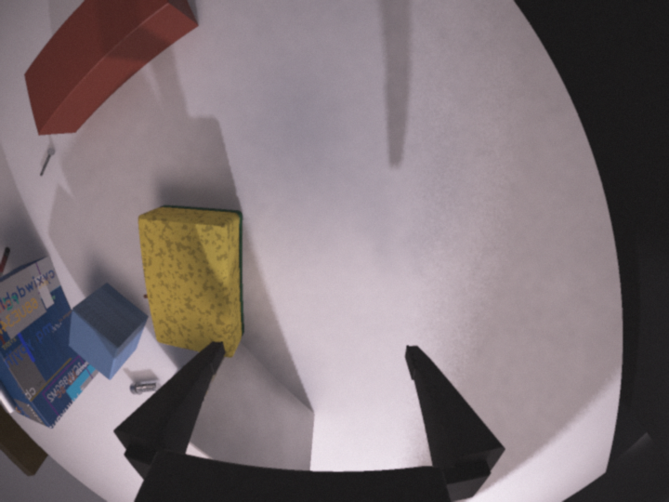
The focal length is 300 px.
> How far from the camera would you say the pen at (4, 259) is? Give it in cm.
Estimated at 18 centimeters.
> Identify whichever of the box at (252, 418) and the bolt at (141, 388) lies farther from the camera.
Looks like the bolt.
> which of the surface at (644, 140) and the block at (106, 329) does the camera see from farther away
The more distant is the surface at (644, 140).
